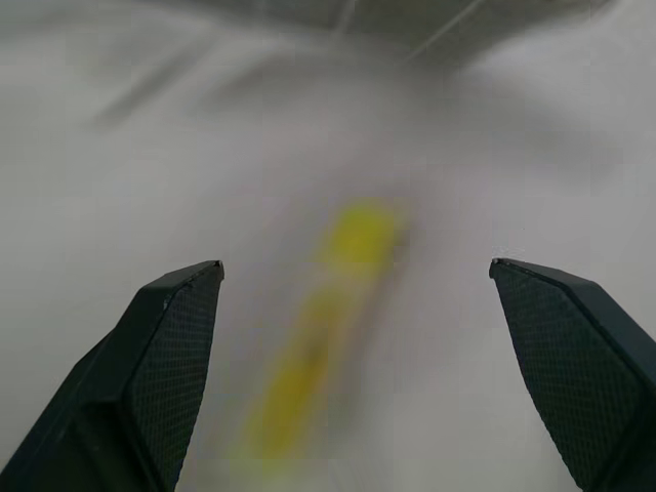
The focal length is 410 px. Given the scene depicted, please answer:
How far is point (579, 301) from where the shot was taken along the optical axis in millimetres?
71

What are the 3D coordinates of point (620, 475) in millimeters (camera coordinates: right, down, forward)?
(44, 34, 60)

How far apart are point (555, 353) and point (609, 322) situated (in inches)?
0.51

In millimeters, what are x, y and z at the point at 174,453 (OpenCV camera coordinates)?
(-26, 36, 69)

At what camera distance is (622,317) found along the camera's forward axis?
0.067m

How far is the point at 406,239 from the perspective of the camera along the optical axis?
16.4cm

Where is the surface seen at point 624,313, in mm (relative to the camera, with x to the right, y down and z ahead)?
(51, 11, 68)

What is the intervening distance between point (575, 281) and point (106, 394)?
0.082m

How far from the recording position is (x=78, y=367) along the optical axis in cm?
6.3

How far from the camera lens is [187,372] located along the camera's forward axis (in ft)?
0.250

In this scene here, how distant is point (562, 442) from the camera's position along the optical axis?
72 millimetres

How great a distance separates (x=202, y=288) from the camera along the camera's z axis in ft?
0.290

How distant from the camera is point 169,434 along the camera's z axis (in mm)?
67

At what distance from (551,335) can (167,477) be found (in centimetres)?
7.3

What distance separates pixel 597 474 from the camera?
63 millimetres

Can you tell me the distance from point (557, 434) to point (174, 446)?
6.8 cm
